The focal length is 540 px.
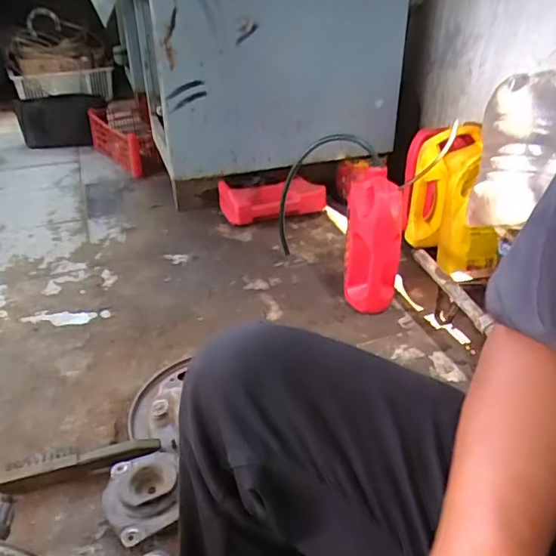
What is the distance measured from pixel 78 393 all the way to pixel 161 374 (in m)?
0.154

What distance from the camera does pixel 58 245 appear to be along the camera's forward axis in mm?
1460

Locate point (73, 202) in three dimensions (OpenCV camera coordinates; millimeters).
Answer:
(-656, -241, 1731)

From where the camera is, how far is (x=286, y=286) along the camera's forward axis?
4.198 ft

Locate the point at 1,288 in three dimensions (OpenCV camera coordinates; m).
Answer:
(-0.649, 0.024, 1.264)

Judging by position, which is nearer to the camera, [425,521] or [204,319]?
[425,521]

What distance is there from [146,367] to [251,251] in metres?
0.490

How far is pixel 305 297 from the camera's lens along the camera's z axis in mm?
1246

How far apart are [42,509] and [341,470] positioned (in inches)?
24.06

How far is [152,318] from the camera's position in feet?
3.831

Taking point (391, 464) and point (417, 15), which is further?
point (417, 15)

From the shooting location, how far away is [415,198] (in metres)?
1.272

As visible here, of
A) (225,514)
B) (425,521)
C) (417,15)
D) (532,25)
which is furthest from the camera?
(417,15)

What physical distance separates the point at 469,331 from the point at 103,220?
1.045 m

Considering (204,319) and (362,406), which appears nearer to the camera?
(362,406)

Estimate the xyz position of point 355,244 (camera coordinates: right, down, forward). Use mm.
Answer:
(163, -71, 1138)

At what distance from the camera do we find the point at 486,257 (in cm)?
122.1

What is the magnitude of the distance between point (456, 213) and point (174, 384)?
0.708m

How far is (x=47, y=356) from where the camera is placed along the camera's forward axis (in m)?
1.061

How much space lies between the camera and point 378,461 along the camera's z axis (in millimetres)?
372

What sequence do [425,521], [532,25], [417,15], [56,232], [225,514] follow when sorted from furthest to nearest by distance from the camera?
[56,232], [417,15], [532,25], [225,514], [425,521]

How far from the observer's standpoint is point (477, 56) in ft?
4.210

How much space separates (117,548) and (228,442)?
45.1cm
